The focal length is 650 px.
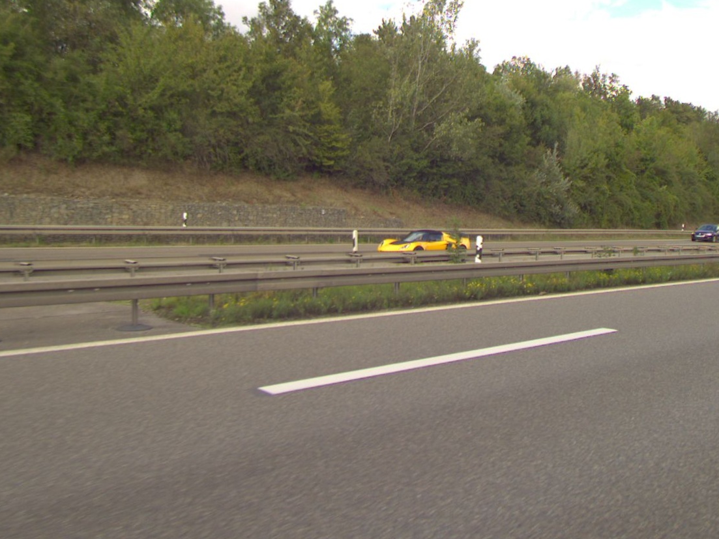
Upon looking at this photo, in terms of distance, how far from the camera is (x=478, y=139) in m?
45.3

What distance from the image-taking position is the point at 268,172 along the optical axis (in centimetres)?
3421

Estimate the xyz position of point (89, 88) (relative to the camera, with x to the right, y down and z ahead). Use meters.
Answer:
(-12.06, -7.78, 28.83)

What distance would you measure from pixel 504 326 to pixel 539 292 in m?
5.47

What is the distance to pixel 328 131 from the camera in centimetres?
3537

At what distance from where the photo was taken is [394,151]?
39591 mm

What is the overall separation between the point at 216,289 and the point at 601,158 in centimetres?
5013

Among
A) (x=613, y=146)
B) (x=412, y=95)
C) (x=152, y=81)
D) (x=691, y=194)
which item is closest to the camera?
(x=152, y=81)

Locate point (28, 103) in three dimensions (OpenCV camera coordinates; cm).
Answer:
(-1370, -663, 2678)

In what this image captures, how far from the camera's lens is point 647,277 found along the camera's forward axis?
18271mm

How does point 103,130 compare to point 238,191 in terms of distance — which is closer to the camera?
point 103,130

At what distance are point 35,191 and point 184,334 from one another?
64.1 feet

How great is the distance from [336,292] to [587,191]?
151ft

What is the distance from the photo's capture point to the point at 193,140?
31.4 meters

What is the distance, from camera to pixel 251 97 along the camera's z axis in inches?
1257

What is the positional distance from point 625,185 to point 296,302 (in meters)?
56.9

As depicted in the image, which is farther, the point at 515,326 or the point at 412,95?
the point at 412,95

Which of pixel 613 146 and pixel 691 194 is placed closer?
pixel 613 146

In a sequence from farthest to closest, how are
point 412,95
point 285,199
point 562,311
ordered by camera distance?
1. point 412,95
2. point 285,199
3. point 562,311

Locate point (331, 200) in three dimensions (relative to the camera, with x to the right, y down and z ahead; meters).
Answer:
(-1.49, -3.59, 34.59)

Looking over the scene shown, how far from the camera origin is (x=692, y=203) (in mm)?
66704

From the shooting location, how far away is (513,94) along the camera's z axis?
5110 cm

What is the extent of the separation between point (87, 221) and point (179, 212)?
12.5ft
